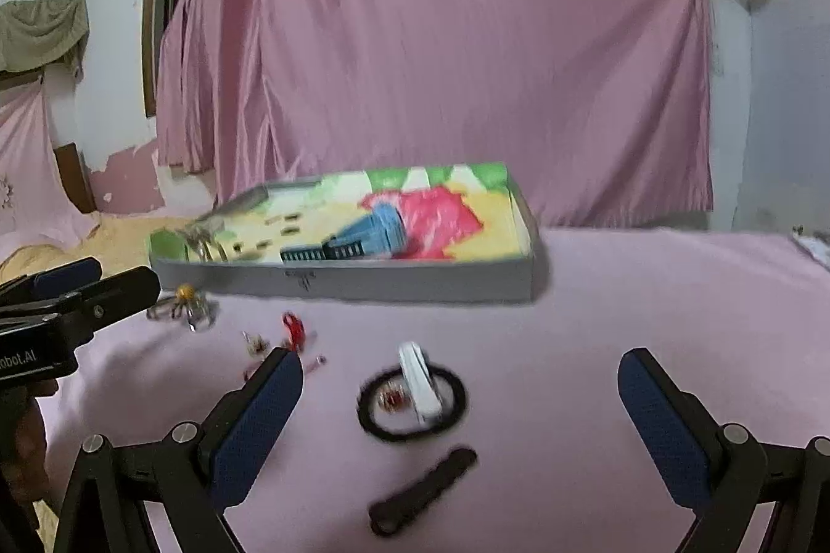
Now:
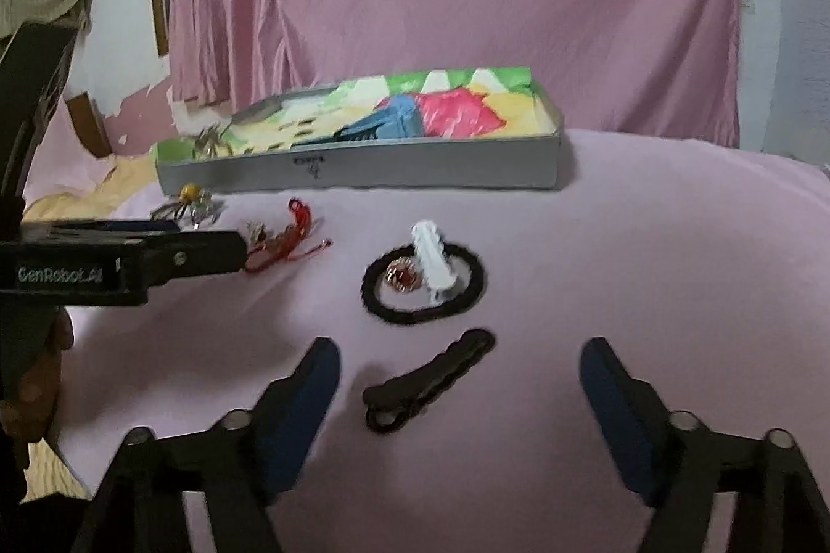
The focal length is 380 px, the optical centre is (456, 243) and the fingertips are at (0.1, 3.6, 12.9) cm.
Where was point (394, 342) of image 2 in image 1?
[390, 461]
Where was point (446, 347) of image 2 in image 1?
[435, 465]
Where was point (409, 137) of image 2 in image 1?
[393, 255]
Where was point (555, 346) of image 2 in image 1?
[533, 459]
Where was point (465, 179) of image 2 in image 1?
[446, 295]
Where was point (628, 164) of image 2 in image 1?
[601, 265]
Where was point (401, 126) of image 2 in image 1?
[385, 238]
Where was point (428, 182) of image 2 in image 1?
[412, 298]
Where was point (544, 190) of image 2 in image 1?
[519, 303]
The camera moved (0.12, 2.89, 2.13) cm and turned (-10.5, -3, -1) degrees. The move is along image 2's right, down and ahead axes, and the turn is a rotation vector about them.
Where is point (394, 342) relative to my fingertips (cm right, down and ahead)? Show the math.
Same point in image 1: (390, 461)
Lens distortion: too large to triangulate
Depth ≈ 14.1 cm
Right of the camera ≈ -2.4 cm
Down from the camera ≈ 3.8 cm
From the fingertips = (right, down, depth) - fingertips = (-2.4, 3.8, 14.1) - (0.1, 3.6, 12.9) = (-2.5, 0.2, 1.2) cm
Between the fingers? maybe
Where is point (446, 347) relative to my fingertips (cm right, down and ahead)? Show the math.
Same point in image 1: (435, 465)
Lens distortion: too large to triangulate
Depth ≈ 13.8 cm
Right of the camera = (x - centre x) · depth / focal length = (446 - 456) · 13.8 / 380 = -0.4 cm
Down from the camera = (y - centre y) · depth / focal length = (347 - 243) · 13.8 / 380 = 3.8 cm
From the fingertips = (right, down, depth) - fingertips = (-0.4, 3.8, 13.8) - (0.1, 3.6, 12.9) = (-0.5, 0.2, 0.9) cm
Between the fingers? maybe
